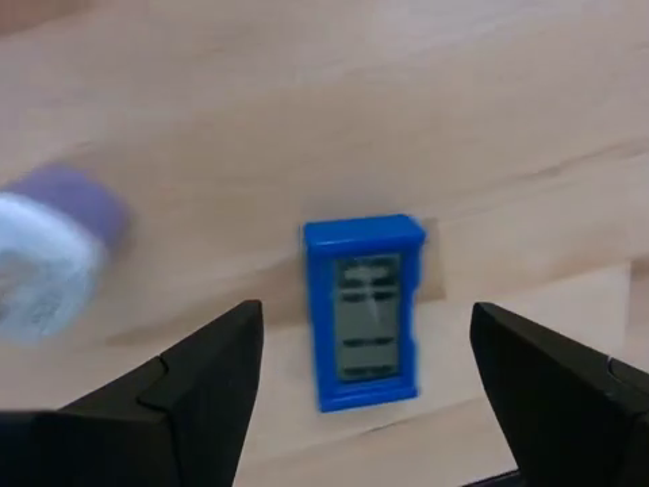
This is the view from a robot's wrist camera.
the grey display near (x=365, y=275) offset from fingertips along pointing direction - 2.1 centimetres
